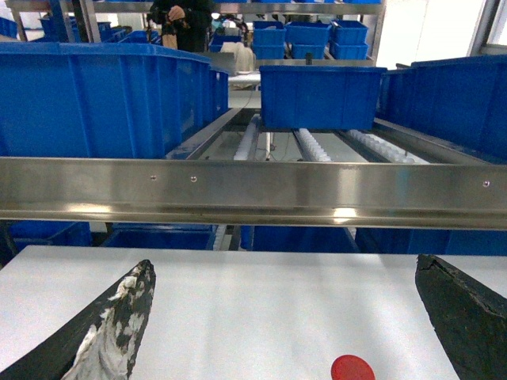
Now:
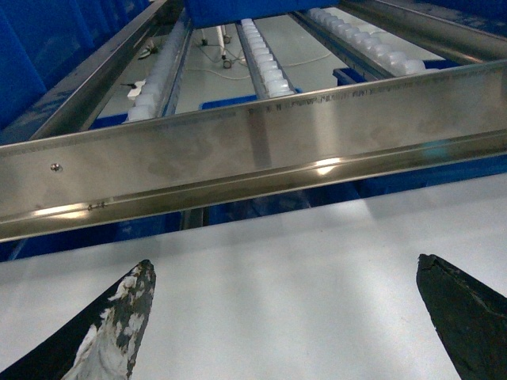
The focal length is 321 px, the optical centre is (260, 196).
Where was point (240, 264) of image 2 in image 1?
[283, 277]
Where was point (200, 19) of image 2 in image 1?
[271, 123]
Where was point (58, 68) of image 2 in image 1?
[185, 133]
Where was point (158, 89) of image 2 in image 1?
[245, 155]
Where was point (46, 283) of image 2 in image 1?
hidden
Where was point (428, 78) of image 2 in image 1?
[422, 166]
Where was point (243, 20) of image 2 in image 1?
[301, 129]
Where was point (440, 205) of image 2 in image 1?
hidden
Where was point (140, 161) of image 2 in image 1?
[243, 185]
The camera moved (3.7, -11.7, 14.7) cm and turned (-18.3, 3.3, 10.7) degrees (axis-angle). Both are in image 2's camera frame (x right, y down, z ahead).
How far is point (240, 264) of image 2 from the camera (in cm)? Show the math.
Same point in image 1: (283, 277)
Lens distortion: small
Without the rotation = (283, 277) rotated by (18.3, -3.3, -10.7) degrees = (269, 169)
Disparity in y = 169 - 264 = -95 px
Pixels from centre = 169 - 196 = -27 px
Depth = (focal length × move down - pixels from centre × move ahead) / disparity = (321 × (-11.7) - (-27) × 14.7) / (-95) = (-3755.7 - (-396.9)) / (-95) = -3358.8 / (-95) = 35.4 cm
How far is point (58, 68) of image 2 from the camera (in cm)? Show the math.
Same point in image 1: (185, 133)
Lens distortion: small
Without the rotation = (185, 133) rotated by (18.3, -3.3, -10.7) degrees = (133, 34)
Disparity in x = 133 - 58 = 75 px
Pixels from centre = 133 - 260 = -127 px
Depth = (focal length × move right - pixels from centre × move ahead) / disparity = (321 × 3.7 - (-127) × 14.7) / 75 = (1187.7 - (-1866.9)) / 75 = 3054.6 / 75 = 40.7 cm
